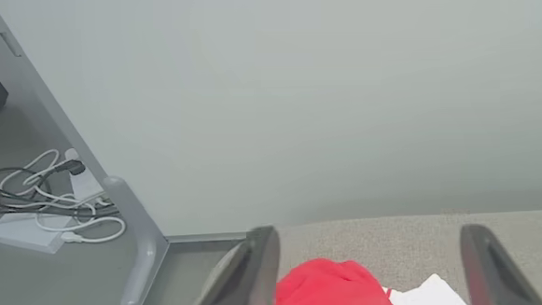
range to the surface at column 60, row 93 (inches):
29.9
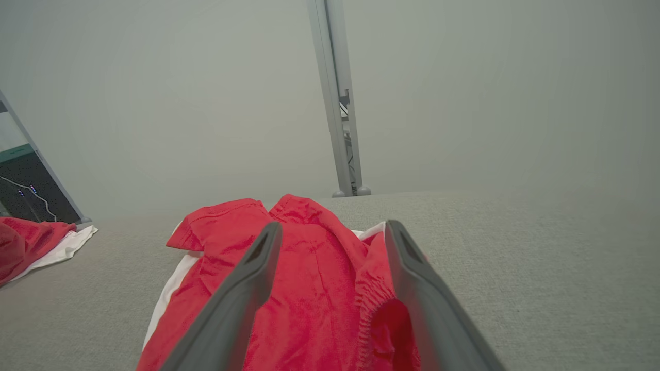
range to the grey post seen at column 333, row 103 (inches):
25.3
